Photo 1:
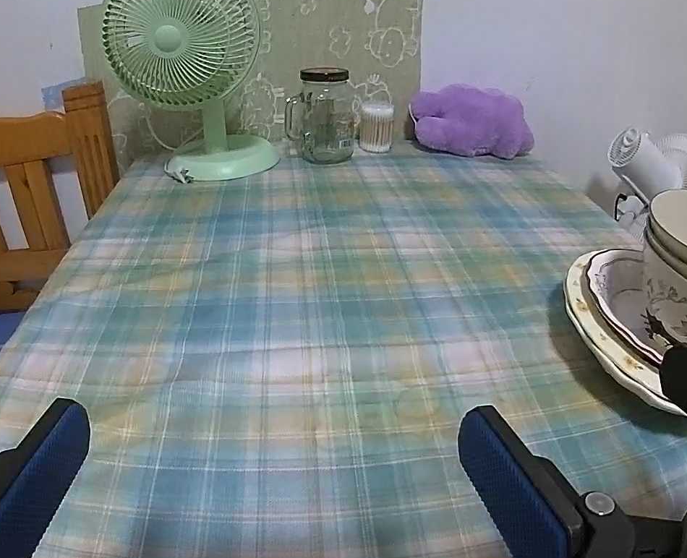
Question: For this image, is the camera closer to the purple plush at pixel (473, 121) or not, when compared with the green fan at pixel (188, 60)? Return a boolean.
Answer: false

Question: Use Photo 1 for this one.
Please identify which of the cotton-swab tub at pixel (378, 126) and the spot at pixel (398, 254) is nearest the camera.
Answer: the spot at pixel (398, 254)

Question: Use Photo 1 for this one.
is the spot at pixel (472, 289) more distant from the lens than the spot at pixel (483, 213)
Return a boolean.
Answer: false

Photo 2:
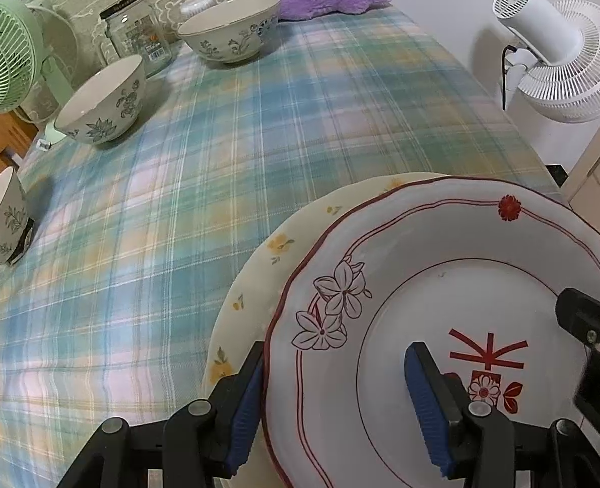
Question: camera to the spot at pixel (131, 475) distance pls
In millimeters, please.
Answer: 55 mm

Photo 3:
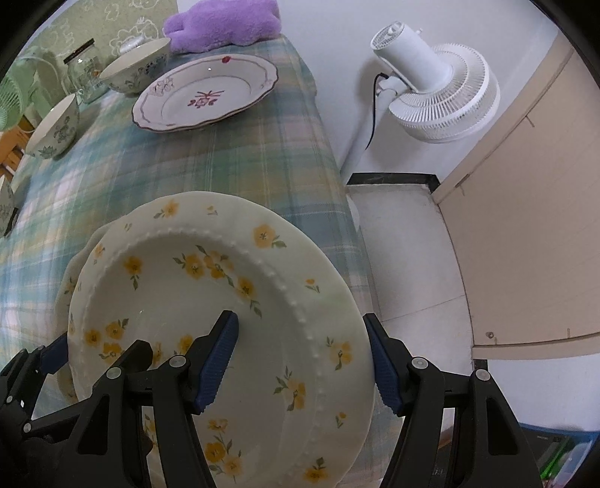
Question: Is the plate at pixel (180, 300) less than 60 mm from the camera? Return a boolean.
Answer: false

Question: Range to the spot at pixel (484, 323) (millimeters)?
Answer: 781 mm

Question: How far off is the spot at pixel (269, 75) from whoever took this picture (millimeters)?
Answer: 199 mm

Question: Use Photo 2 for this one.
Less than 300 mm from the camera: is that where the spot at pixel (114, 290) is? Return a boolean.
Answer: true

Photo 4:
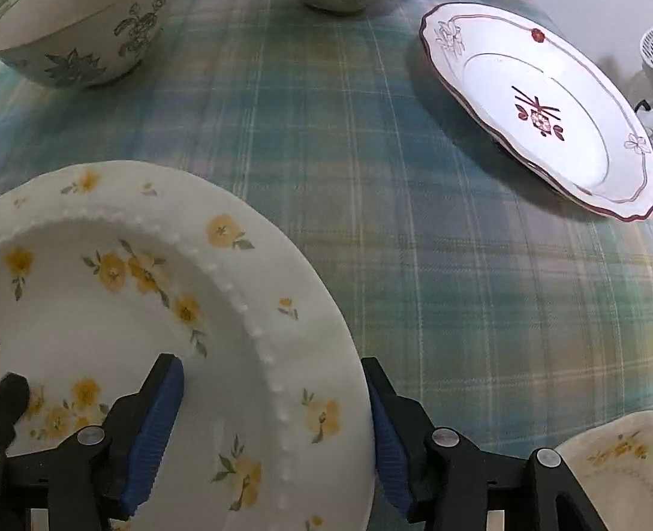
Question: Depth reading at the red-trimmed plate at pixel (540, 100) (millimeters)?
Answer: 199 mm

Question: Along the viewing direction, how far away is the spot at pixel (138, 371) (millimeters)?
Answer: 115 mm

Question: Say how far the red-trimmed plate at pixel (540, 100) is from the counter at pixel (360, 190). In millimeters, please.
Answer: 156 mm

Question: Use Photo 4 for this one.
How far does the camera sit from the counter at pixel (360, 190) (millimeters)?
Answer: 161 mm

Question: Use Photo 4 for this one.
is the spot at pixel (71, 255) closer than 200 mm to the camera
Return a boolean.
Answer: true

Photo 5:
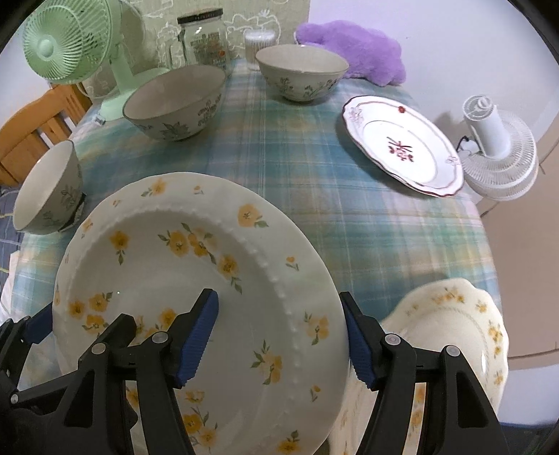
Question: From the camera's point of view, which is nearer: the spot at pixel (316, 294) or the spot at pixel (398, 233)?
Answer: the spot at pixel (316, 294)

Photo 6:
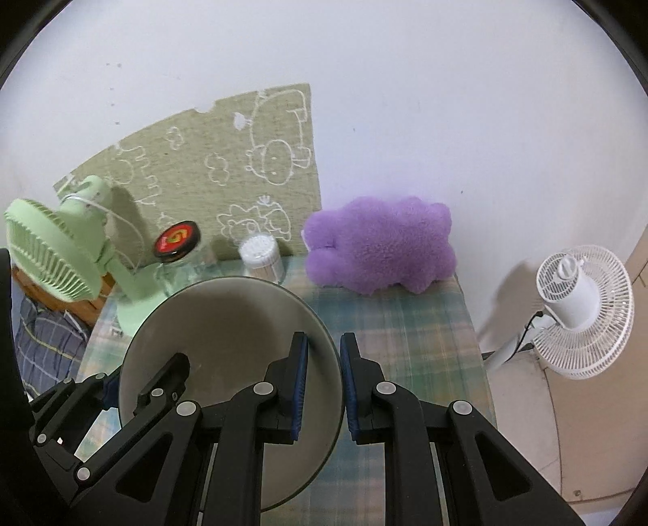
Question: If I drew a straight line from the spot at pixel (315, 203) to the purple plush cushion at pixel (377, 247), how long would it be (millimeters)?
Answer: 120 mm

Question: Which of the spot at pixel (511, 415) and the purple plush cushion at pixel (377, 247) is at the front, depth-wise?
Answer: the purple plush cushion at pixel (377, 247)

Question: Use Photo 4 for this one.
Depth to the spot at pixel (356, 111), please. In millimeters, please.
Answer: 180 mm

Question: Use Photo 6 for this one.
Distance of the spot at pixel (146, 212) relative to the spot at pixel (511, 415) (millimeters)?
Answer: 1387 mm

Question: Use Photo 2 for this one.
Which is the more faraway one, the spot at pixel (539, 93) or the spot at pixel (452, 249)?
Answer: the spot at pixel (539, 93)

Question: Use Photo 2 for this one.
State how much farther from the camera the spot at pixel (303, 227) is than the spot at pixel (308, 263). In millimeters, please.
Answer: 25 mm

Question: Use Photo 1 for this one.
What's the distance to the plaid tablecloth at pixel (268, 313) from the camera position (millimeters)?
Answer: 349 mm

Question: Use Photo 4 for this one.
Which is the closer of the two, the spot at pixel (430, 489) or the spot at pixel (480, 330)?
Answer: the spot at pixel (430, 489)

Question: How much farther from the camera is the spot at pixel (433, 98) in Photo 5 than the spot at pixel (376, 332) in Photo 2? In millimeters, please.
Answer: 305 mm

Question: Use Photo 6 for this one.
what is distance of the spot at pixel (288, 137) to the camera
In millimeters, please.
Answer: 286 mm

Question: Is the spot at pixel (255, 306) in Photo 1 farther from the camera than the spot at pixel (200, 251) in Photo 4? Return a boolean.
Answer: true

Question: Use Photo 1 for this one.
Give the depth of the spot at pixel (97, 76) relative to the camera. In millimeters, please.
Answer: 616 mm

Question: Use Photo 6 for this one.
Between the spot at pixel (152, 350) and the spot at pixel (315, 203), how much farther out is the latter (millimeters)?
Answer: 243 mm

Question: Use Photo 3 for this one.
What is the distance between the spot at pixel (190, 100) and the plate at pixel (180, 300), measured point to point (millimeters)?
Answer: 242 mm

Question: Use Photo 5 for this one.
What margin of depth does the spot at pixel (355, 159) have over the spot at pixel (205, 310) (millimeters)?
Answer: 141 mm

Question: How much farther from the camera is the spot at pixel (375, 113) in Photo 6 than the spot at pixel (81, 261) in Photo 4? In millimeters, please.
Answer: 142 mm

